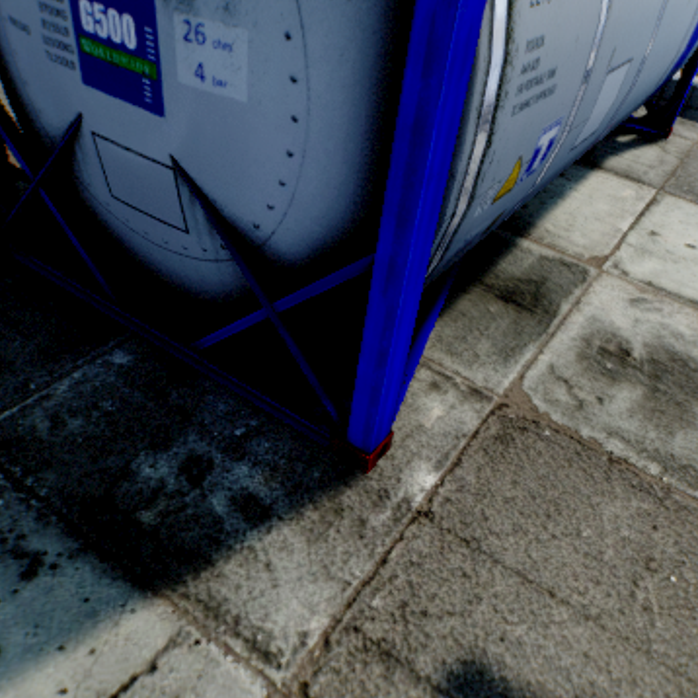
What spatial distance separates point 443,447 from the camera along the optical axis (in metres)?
3.20

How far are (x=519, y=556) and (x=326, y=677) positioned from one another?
1.00m

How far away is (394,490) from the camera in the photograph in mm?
2958

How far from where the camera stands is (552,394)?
11.8 ft

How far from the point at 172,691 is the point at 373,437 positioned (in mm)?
1260

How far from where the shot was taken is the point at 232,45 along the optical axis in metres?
2.30

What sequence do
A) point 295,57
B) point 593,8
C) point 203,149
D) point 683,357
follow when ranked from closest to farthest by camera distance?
point 295,57 < point 203,149 < point 593,8 < point 683,357

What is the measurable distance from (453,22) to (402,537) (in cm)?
203

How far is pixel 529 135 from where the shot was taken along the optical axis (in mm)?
2912

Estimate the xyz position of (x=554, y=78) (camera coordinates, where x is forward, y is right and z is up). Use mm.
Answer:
(2846, 961, 1252)

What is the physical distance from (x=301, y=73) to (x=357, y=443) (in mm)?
1613

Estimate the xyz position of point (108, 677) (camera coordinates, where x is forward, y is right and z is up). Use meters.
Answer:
(2.22, -0.83, -1.14)

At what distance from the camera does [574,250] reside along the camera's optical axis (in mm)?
5000

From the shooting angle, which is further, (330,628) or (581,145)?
(581,145)

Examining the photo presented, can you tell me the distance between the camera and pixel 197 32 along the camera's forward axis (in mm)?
2330

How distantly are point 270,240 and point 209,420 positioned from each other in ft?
3.25

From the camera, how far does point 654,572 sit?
108 inches

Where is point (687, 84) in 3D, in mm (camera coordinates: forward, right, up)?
(7081, 3975, 3091)

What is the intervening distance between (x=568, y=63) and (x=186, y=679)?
10.1 ft

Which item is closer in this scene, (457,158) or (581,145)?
(457,158)

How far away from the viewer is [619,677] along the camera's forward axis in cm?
237

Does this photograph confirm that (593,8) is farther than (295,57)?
Yes

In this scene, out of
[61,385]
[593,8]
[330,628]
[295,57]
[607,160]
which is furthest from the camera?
[607,160]
